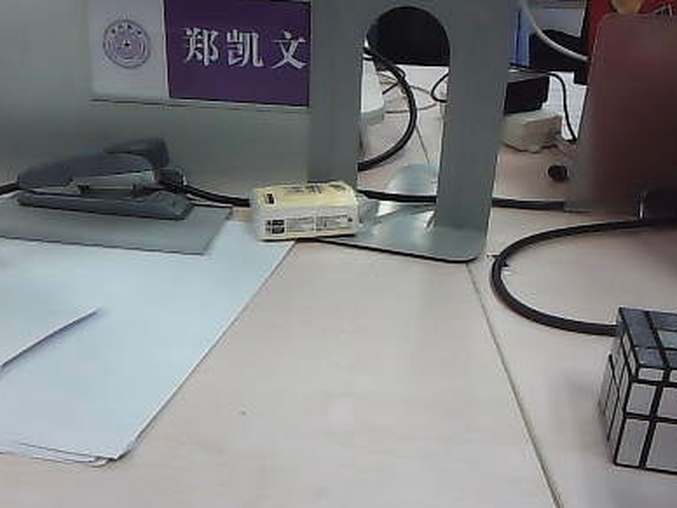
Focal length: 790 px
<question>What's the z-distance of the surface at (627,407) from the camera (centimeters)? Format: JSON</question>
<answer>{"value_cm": 36.5}</answer>
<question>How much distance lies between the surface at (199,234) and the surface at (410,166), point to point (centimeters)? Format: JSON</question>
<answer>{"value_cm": 26.0}</answer>
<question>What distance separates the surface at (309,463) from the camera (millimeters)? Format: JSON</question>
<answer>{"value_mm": 369}</answer>
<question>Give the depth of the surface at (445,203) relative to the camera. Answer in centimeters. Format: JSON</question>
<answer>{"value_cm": 63.4}</answer>
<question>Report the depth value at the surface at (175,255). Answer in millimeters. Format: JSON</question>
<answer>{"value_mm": 574}</answer>
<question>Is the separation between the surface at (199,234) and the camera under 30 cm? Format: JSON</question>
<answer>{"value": false}</answer>
